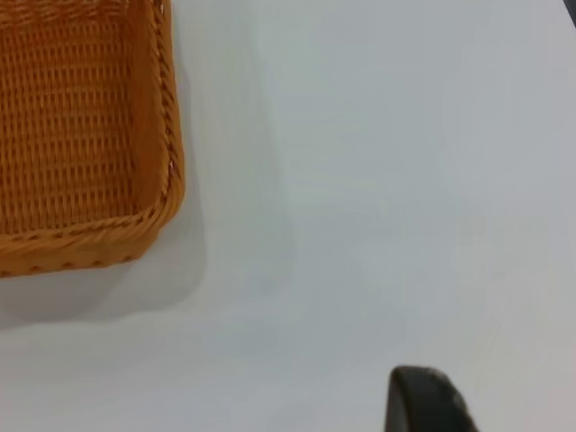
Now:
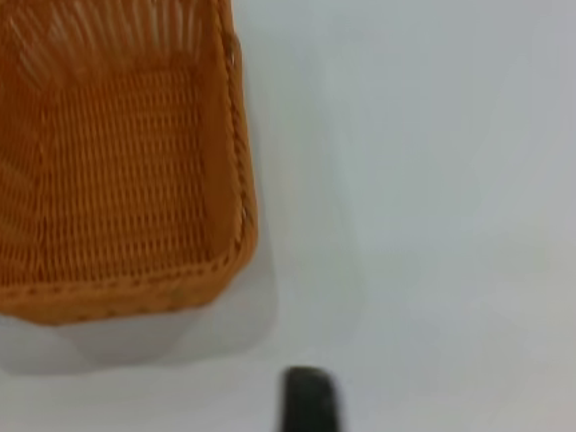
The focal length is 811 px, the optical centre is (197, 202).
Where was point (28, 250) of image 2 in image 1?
out of view
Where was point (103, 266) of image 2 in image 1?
[26, 221]
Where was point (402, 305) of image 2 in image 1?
[329, 259]
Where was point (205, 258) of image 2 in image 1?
[131, 211]
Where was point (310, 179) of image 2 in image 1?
[240, 134]
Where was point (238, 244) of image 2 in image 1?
[164, 196]
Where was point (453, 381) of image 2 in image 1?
[376, 333]
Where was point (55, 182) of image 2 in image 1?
out of view
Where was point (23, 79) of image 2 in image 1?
out of view
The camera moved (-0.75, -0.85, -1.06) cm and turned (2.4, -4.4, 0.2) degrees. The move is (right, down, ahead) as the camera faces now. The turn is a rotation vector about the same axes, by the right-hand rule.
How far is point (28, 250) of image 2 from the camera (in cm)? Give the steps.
Same point in image 1: out of view, so can't triangulate
Estimated depth ≈ 57.1 cm
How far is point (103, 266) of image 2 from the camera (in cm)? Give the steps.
Same point in image 1: (26, 221)
Lens distortion: small
With the camera's turn undone = (26, 221) rotated by (-2.4, 4.4, -0.2) degrees = (90, 255)
Shift in x = 90 - 103 = -13 px
Pixels from centre = 90 - 197 = -107 px
Depth = (focal length × move right - pixels from centre × move ahead) / shift = (811 × (-0.75) - (-107) × (-1.06)) / (-13) = (-608.25 - 113.42) / (-13) = -721.67 / (-13) = 55.5 cm
